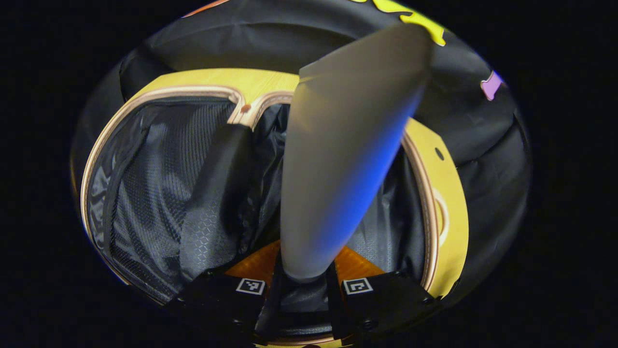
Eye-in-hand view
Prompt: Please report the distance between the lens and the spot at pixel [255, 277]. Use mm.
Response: 69 millimetres

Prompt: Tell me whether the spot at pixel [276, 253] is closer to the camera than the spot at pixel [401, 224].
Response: Yes

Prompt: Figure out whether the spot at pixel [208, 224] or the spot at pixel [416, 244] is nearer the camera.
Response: The spot at pixel [208, 224]

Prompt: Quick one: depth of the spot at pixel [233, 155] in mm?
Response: 95 millimetres

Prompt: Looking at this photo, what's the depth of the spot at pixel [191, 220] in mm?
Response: 70 millimetres

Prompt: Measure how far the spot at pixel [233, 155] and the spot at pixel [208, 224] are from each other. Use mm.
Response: 54 millimetres

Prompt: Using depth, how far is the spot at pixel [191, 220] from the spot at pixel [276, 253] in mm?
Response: 70 millimetres

